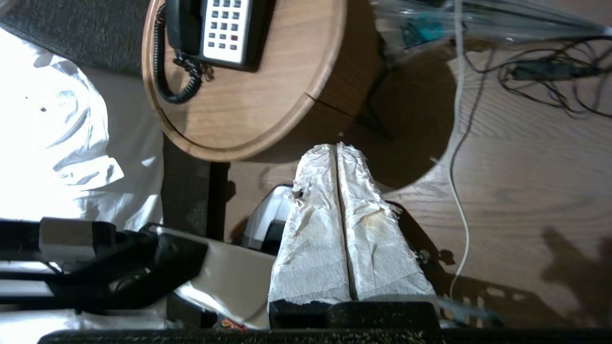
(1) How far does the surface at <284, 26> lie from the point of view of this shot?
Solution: 0.416 m
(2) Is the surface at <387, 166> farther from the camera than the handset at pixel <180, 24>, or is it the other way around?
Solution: the surface at <387, 166>
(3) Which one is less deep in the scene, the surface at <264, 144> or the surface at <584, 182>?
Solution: the surface at <264, 144>
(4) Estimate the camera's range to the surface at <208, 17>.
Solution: 0.440 m
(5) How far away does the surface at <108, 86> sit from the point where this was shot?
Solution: 0.791 m
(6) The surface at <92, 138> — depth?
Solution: 0.741 m
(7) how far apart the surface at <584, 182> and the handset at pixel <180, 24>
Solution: 0.915 m
